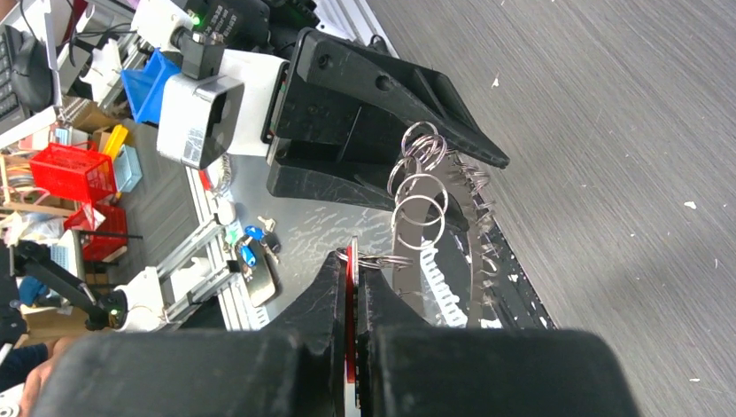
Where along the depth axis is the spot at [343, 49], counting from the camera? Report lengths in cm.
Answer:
The spot at [343, 49] has a depth from the camera of 18.8 centimetres.
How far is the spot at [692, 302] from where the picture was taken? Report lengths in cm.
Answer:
The spot at [692, 302] appears at a camera distance of 41.1 centimetres.
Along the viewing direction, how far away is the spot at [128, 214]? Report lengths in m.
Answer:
From the viewpoint of this photo, the spot at [128, 214] is 2.737 metres away.
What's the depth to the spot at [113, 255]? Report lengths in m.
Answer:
Looking through the camera, the spot at [113, 255] is about 2.712 metres away.
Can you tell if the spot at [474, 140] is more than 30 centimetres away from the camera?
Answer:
no
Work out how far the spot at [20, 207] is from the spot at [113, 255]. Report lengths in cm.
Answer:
The spot at [113, 255] lies at a distance from the spot at [20, 207] of about 70.4 centimetres.
